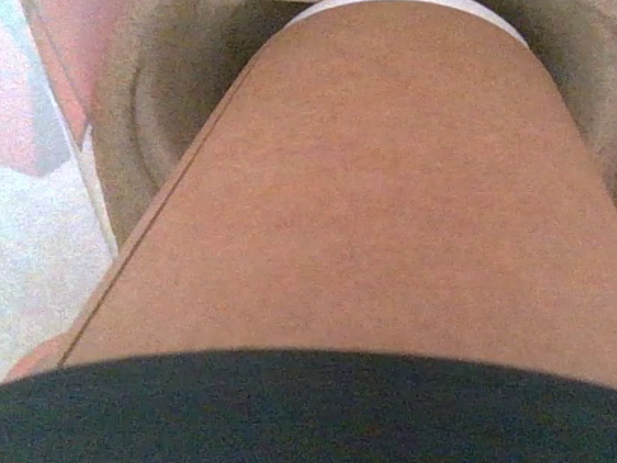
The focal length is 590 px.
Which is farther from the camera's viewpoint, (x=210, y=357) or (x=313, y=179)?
(x=313, y=179)

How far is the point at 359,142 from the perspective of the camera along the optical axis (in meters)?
0.078

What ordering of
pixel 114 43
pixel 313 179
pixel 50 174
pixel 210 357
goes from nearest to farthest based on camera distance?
1. pixel 210 357
2. pixel 313 179
3. pixel 114 43
4. pixel 50 174

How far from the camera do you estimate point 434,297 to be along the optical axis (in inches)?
2.27

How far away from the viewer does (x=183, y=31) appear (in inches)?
5.78

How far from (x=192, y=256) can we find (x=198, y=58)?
3.84 inches

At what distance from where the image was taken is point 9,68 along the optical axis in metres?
0.151

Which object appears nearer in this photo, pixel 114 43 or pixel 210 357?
pixel 210 357

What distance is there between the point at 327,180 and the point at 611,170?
0.376 ft

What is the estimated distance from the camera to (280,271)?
2.42 inches

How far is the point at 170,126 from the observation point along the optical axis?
0.155 metres

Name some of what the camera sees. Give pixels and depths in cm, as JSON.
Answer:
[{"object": "pulp tray", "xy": [614, 44], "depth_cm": 13.6}]

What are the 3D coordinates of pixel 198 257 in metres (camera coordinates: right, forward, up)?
(-0.012, 0.067, -0.003)

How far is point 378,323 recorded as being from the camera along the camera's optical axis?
55mm

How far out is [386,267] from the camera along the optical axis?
0.198 feet

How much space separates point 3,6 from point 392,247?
0.411ft

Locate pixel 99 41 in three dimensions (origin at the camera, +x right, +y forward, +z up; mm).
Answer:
(-48, 146, 44)

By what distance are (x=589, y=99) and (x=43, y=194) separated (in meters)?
0.146
